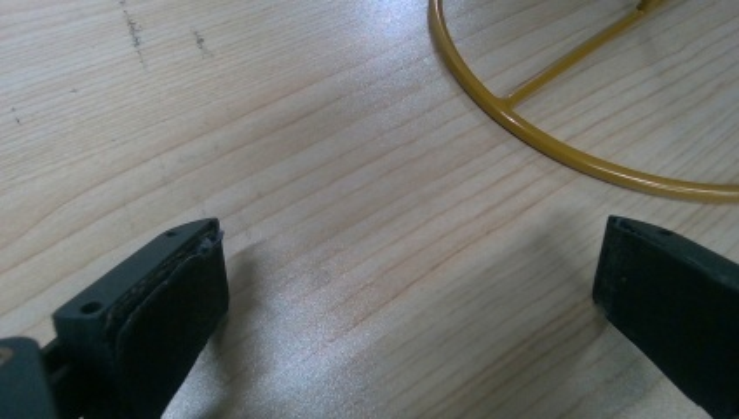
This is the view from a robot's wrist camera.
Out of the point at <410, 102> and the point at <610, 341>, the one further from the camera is the point at <410, 102>.
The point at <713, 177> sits 13 centimeters from the camera.
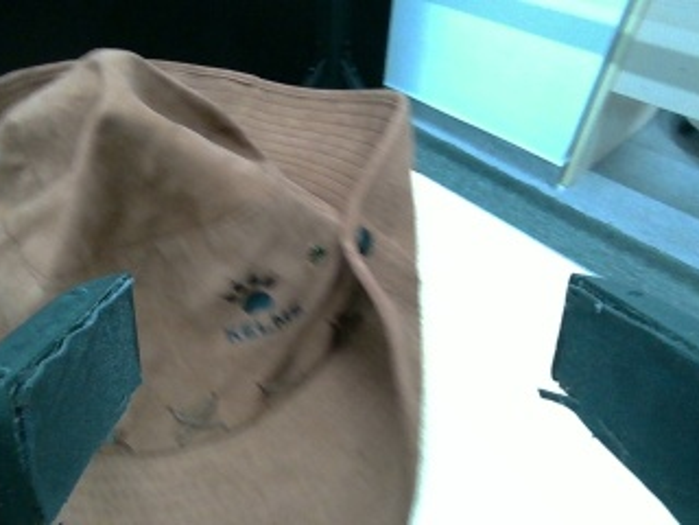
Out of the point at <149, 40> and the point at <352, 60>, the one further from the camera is the point at <352, 60>.
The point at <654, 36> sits 123 centimeters from the camera.
